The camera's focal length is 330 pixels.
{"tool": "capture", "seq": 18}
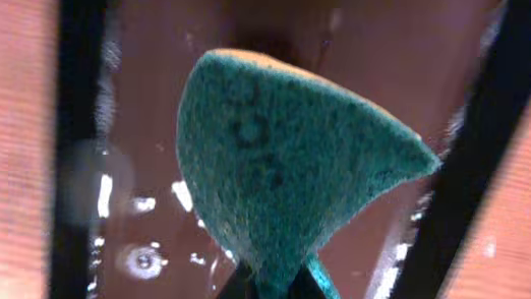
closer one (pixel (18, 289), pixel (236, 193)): pixel (236, 193)
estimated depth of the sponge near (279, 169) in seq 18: 8.6 cm
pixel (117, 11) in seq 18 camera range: 15.3 cm
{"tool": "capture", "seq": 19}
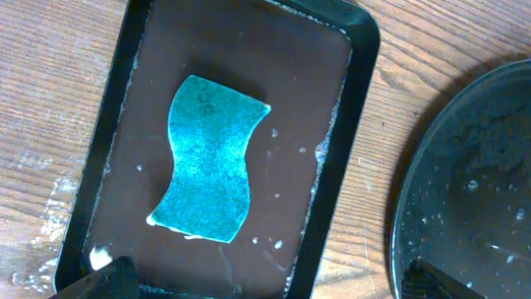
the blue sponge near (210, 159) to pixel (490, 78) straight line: 29.0 cm
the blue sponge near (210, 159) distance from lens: 25.4 cm
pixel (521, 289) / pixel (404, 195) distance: 20.3 cm
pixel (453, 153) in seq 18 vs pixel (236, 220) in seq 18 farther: pixel (453, 153) in seq 18
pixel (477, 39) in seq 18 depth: 16.0 cm
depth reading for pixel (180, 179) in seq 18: 17.6 cm
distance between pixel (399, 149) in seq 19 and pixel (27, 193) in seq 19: 32.3 cm
